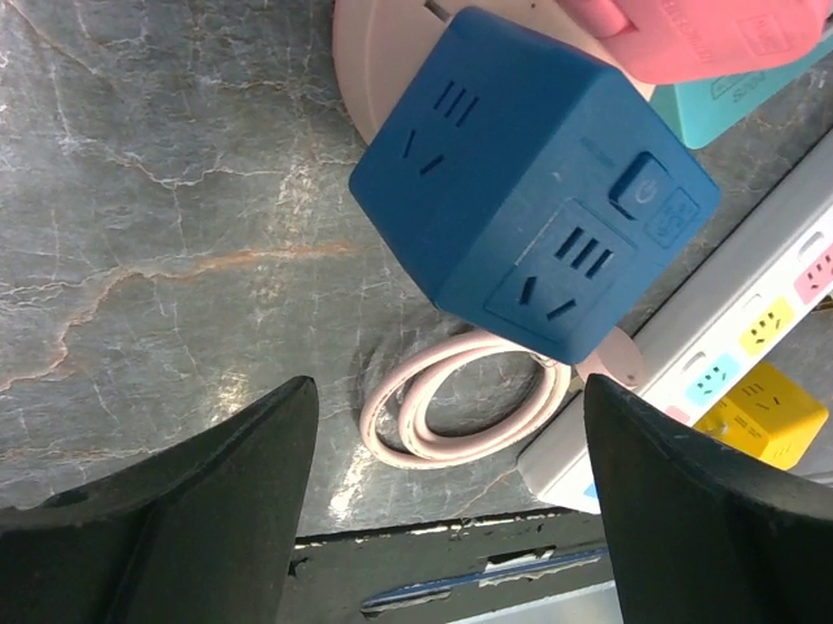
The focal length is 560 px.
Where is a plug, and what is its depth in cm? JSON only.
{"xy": [536, 198], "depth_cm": 11.3}
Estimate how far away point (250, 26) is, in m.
0.150
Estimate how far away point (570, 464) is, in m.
0.313
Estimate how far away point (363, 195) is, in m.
0.146
